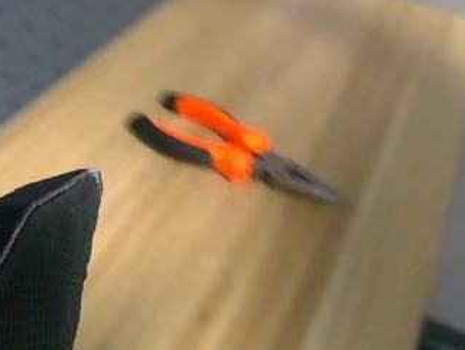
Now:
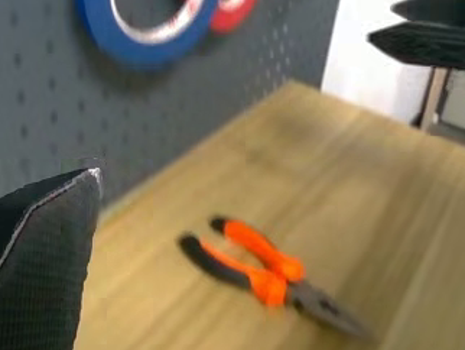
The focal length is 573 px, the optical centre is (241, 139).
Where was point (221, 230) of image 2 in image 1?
[174, 108]
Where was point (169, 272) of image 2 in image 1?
[120, 156]
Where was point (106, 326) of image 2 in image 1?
hidden
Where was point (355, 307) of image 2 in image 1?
[327, 173]
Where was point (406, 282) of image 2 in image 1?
[377, 144]
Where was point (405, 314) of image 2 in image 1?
[379, 176]
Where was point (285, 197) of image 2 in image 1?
[240, 69]
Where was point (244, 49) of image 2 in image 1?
out of view
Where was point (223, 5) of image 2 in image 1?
out of view
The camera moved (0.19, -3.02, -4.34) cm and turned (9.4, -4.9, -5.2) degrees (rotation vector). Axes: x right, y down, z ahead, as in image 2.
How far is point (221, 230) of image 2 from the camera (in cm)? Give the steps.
Match in image 1: (174, 108)
Lens distortion: small
With the camera's turn undone = (174, 108) rotated by (-9.4, 4.9, 5.2) degrees = (222, 198)
Disparity in y = 198 − 230 = -32 px
Pixels from centre = 198 − 139 = 59 px
Depth = (focal length × move down − pixels from centre × move ahead) / disparity = (573 × (-3.02) − 59 × (-4.34)) / (-32) = (-1730.46 − (-256.06)) / (-32) = -1474.4 / (-32) = 46.1 cm
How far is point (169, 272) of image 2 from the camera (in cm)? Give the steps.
Match in image 1: (120, 156)
Lens distortion: small
With the camera's turn undone = (120, 156) rotated by (-9.4, 4.9, 5.2) degrees = (164, 241)
Disparity in y = 241 − 272 = -31 px
Pixels from centre = 241 − 139 = 102 px
Depth = (focal length × move down − pixels from centre × move ahead) / disparity = (573 × (-3.02) − 102 × (-4.34)) / (-31) = (-1730.46 − (-442.68)) / (-31) = -1287.78 / (-31) = 41.5 cm
